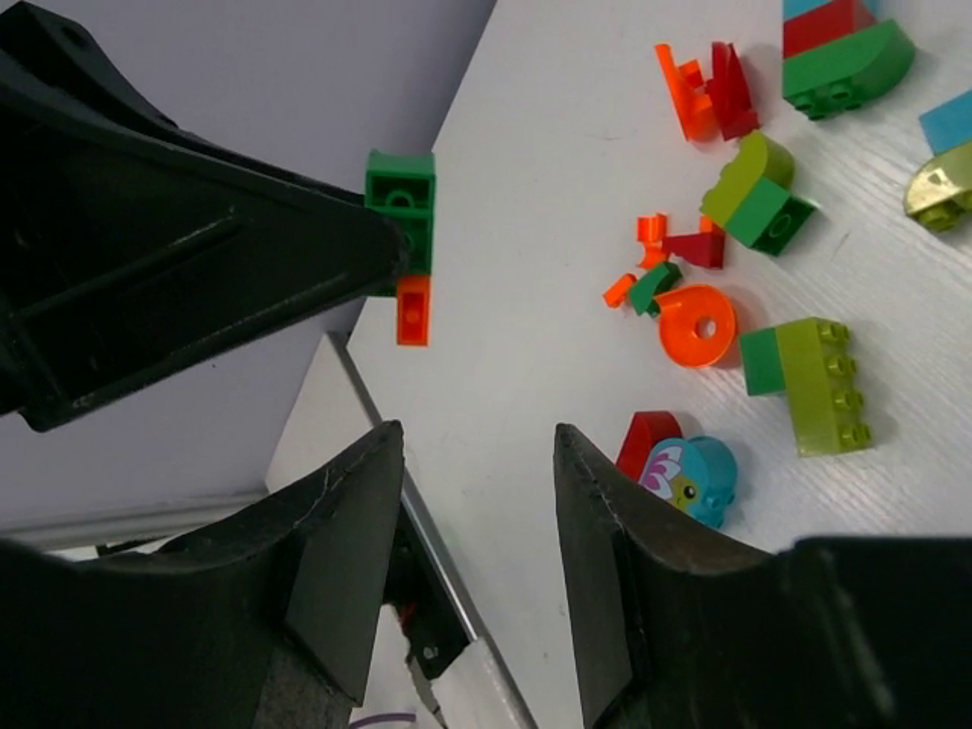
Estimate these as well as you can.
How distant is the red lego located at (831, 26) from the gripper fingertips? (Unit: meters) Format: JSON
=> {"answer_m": 0.265}
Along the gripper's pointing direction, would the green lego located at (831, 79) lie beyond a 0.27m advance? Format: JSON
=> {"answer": false}
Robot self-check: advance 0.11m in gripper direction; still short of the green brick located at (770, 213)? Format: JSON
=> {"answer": true}
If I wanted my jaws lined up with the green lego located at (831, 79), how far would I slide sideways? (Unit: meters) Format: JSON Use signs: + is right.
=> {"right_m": 0.157}
